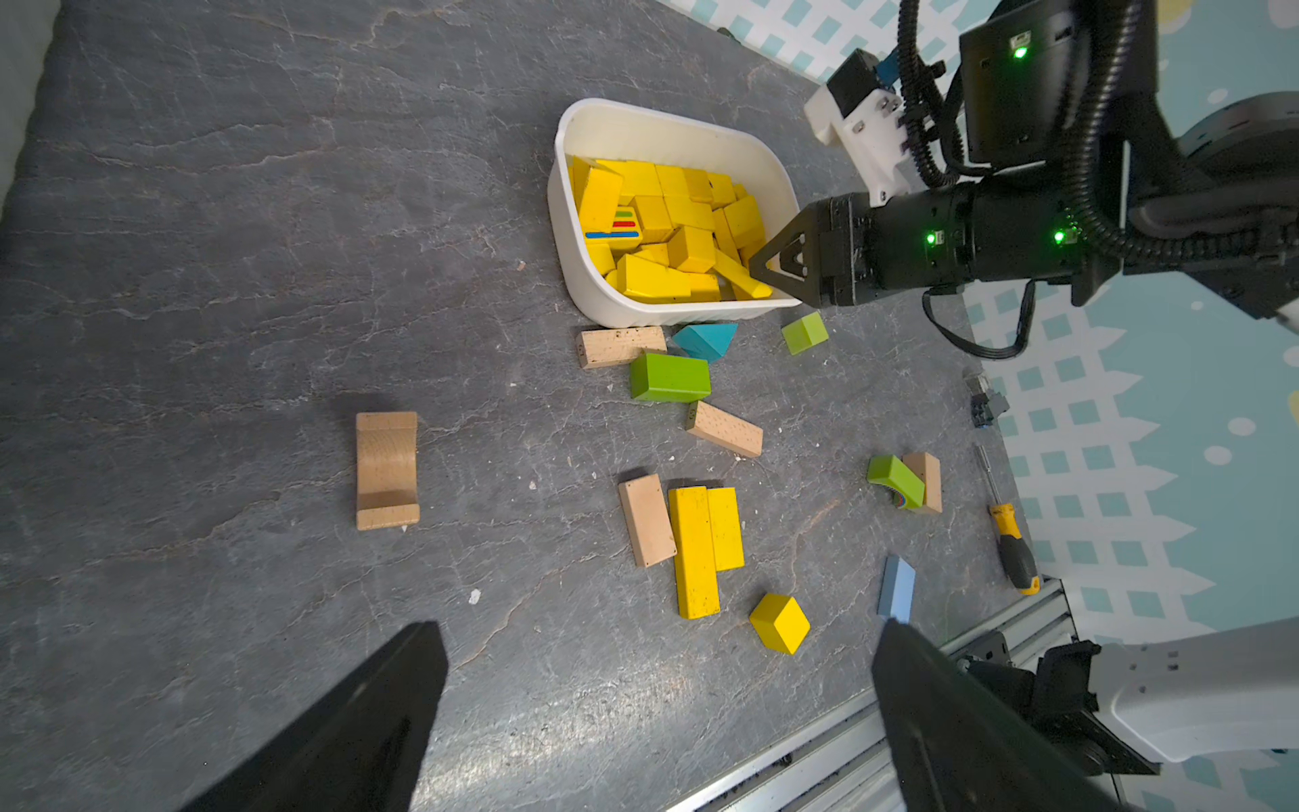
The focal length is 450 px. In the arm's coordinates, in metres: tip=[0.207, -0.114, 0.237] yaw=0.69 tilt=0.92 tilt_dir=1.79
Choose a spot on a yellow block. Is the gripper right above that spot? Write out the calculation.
Yellow block: pixel (687, 500)
Where the gripper would land: (469, 588)
Offset right in the picture ~ 0.153 m
Offset up in the picture ~ 0.057 m
Picture right, in the arm's axes = (cos(yaw), sin(yaw)) = (cos(0.69), sin(0.69)) = (0.771, 0.637)
Picture up, in the arm's axes = (-sin(yaw), cos(yaw)) = (-0.637, 0.771)
Move = offset right * picture right + offset up * picture up = 0.153 * (0.771, 0.637) + 0.057 * (-0.637, 0.771) = (0.082, 0.141) m
Target = tip + move = (0.207, -0.114) + (0.082, 0.141) = (0.289, 0.027) m
Length of the move = sqrt(0.082**2 + 0.141**2) = 0.163 m
Lined up (within 0.02 m)? 0.163 >= 0.02, so no
